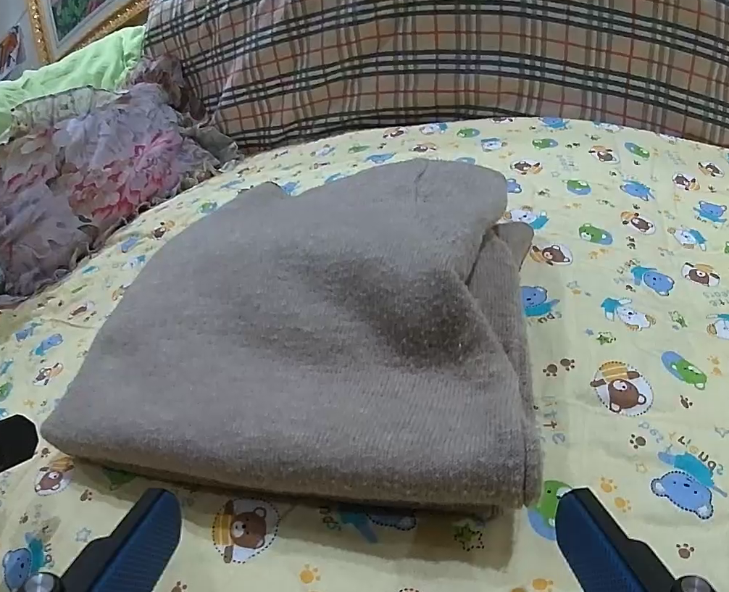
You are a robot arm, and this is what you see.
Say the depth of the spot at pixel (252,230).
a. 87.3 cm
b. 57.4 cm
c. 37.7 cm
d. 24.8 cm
d
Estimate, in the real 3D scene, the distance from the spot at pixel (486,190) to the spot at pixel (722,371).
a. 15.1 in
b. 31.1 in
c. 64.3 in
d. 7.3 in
d
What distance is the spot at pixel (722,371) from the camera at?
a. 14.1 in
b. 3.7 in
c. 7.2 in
c
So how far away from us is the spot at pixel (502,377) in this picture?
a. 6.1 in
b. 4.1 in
a
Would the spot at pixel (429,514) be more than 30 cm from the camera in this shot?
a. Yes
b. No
b
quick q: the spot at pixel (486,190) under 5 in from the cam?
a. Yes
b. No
b
